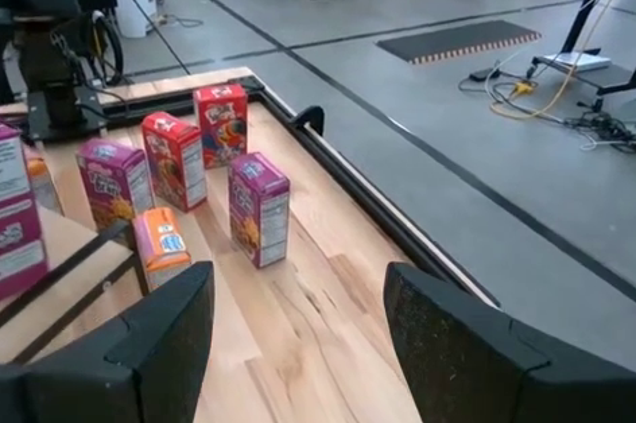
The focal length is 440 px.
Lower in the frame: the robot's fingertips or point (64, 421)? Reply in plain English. Point (64, 421) is lower in the frame.
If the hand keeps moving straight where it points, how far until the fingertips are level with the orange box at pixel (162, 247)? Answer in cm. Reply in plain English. The along-axis distance from the fingertips to the orange box at pixel (162, 247) works out to 26.1 cm.
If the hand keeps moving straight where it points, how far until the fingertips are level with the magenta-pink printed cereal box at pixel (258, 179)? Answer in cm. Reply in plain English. The along-axis distance from the fingertips to the magenta-pink printed cereal box at pixel (258, 179) works out to 36.4 cm.
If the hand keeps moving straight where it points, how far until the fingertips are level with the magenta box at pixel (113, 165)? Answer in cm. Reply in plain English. The along-axis distance from the fingertips to the magenta box at pixel (113, 165) works out to 39.4 cm.
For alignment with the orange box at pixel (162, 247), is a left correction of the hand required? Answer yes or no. yes
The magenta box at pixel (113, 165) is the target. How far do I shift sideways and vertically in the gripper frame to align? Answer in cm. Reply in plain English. The sideways and vertical offset from the gripper's axis to the magenta box at pixel (113, 165) is 18.1 cm to the left and 7.7 cm down.
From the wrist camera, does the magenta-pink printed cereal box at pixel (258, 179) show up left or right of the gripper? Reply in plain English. The side of the gripper that the magenta-pink printed cereal box at pixel (258, 179) is on is the left.
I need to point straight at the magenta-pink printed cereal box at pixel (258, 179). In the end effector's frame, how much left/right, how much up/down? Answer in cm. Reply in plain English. Aligning the claw with the magenta-pink printed cereal box at pixel (258, 179) in the gripper frame takes 1.5 cm to the left and 8.5 cm down.
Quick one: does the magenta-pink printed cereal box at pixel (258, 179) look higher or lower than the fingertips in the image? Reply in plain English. The magenta-pink printed cereal box at pixel (258, 179) is higher in the image.
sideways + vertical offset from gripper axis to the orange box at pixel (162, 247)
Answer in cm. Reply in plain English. To line the gripper up with the orange box at pixel (162, 247) in its own frame, it should move 10.0 cm to the left and 11.7 cm down.
